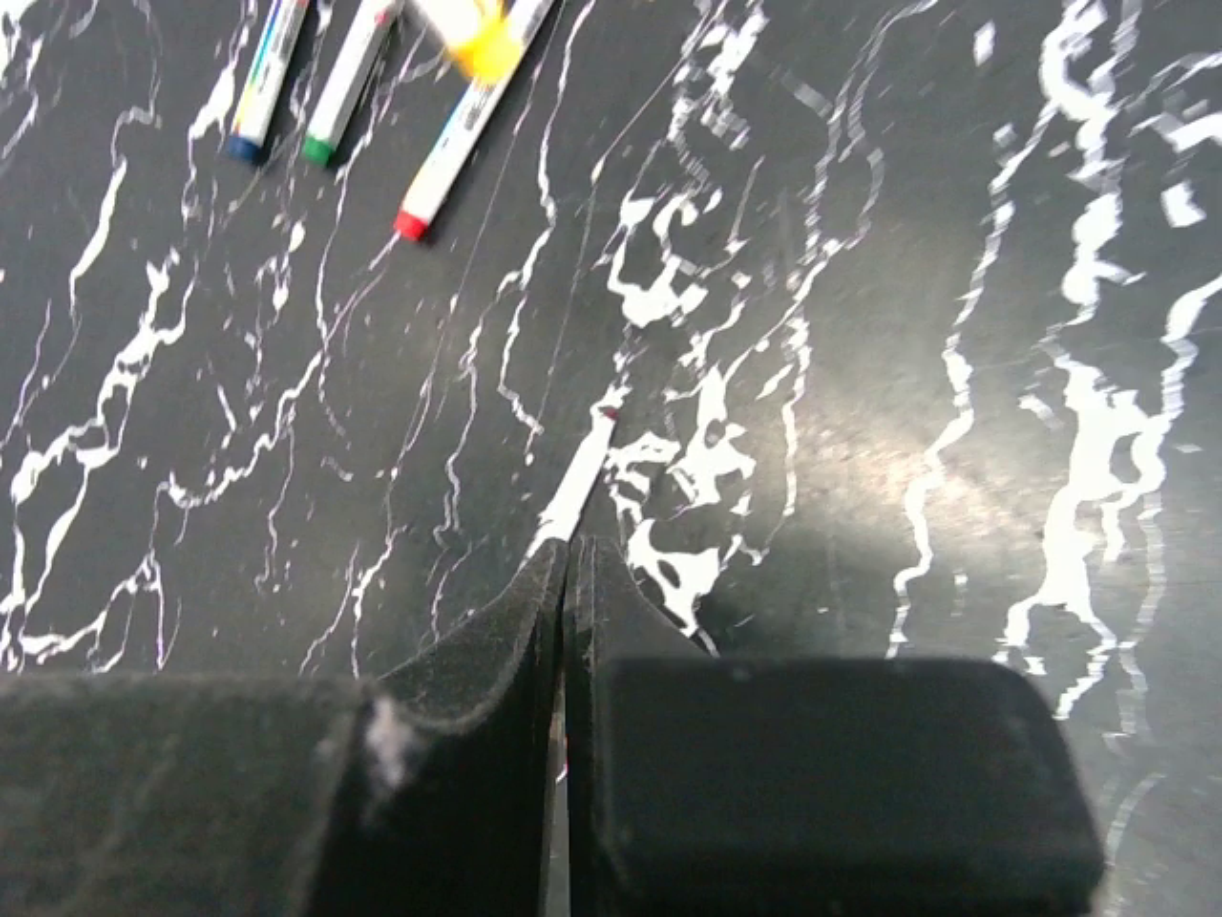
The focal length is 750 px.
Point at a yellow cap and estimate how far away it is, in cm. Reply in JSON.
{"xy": [489, 56], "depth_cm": 24.1}
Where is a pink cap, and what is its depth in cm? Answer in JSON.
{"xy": [409, 228], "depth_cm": 24.4}
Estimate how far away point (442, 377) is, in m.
0.246
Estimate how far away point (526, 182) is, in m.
0.244
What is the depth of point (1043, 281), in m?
0.200
